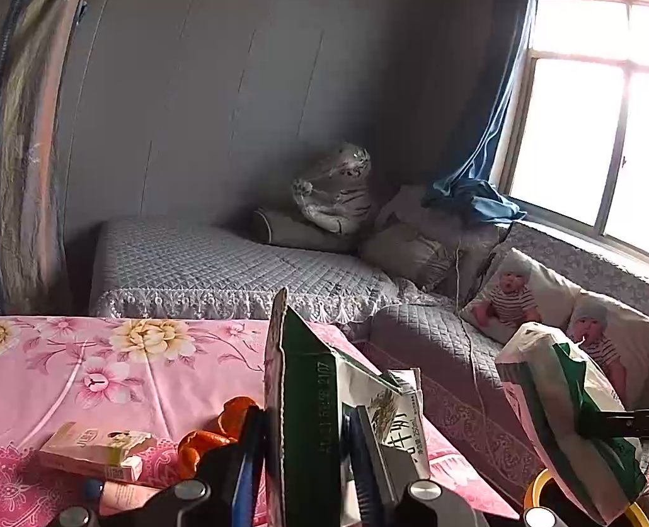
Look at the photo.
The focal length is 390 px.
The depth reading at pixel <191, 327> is 2 ft.
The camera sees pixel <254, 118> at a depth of 6 ft.
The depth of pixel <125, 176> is 6 ft.
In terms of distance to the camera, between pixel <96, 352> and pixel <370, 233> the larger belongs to pixel <370, 233>.
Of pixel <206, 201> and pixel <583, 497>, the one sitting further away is pixel <206, 201>.
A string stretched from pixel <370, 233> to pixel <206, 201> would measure 3 ft.
